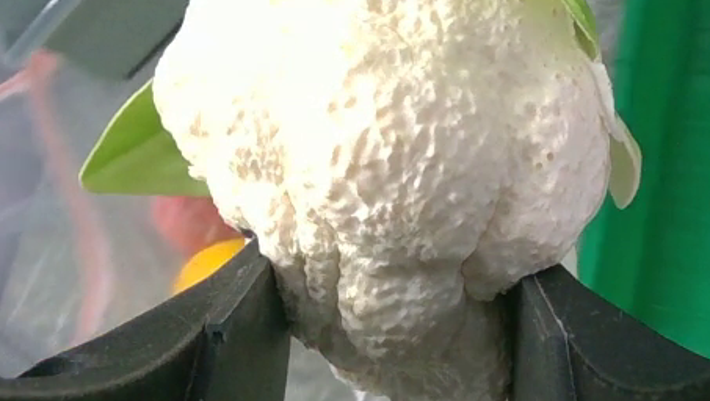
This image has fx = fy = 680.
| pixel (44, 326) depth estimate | 0.753 meters. |
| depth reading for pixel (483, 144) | 0.099 meters. |
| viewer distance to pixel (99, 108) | 0.759 meters. |
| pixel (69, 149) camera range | 0.781 meters. |
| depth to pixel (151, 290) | 0.654 meters. |
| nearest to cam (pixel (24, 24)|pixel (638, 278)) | Pixel (638, 278). |
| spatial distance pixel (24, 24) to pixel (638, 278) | 0.560 meters. |
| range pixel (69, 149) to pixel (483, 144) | 0.759 meters. |
